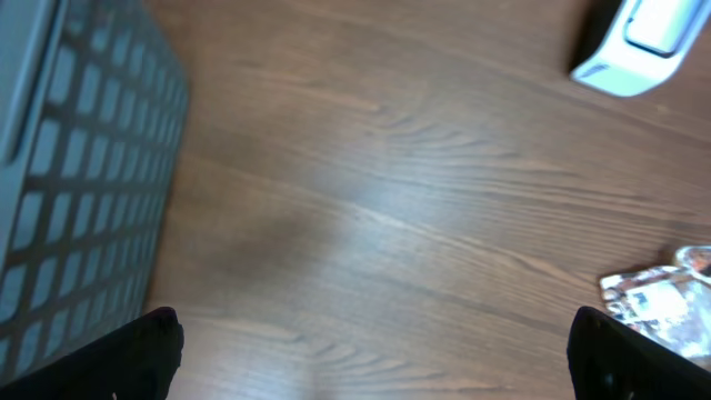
Say the depth of point (78, 302).
[A] 0.391 meters
[B] 0.232 meters
[C] 0.138 meters
[B] 0.232 meters
How far does point (312, 21) lie from the point of view of this shot?
[A] 0.219 meters
[B] 0.422 meters
[B] 0.422 meters
Would point (632, 278) be more than 0.78 meters from the camera in this shot?
[A] Yes
[B] No
[B] No
From this vantage point, how far off is point (224, 273)?
[A] 0.238 meters
[B] 0.139 meters
[C] 0.410 meters
[D] 0.705 meters
[C] 0.410 meters
Estimate how far from the lens point (424, 87) is.
[A] 0.772 meters
[B] 0.246 meters
[C] 0.139 meters
[D] 0.436 meters
[D] 0.436 meters
What's the z-distance of point (460, 116) from the camera?
[A] 1.325 meters
[B] 0.764 meters
[C] 0.440 meters
[D] 2.299 meters
[C] 0.440 meters
